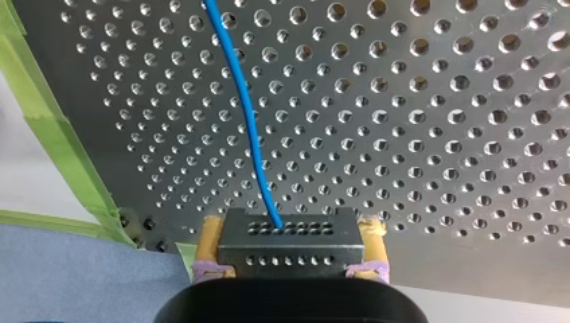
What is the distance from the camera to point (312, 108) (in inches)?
9.53

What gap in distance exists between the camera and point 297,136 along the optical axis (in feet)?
0.85

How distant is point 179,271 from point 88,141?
0.588 feet

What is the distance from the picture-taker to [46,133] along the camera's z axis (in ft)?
1.09

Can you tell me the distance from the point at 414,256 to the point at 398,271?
0.02 m

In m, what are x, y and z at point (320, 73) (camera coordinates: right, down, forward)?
(0.019, -0.056, 0.227)

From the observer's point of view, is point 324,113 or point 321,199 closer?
point 324,113

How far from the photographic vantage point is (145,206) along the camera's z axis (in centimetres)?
35.5

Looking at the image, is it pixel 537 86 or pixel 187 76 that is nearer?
pixel 537 86

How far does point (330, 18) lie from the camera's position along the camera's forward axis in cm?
20.5

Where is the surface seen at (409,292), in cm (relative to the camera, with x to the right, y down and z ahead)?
(10.1, 9.8, 33.3)

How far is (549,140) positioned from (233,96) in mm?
178

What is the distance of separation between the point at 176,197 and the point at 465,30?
9.53 inches

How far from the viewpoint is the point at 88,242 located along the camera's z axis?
0.45 metres

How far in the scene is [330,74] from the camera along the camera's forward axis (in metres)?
0.23

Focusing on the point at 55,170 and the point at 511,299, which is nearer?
the point at 511,299

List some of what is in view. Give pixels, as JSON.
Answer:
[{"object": "blue cable", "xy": [249, 115]}, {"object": "black connector block", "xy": [289, 245]}]

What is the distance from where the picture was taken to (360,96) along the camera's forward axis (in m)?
0.23
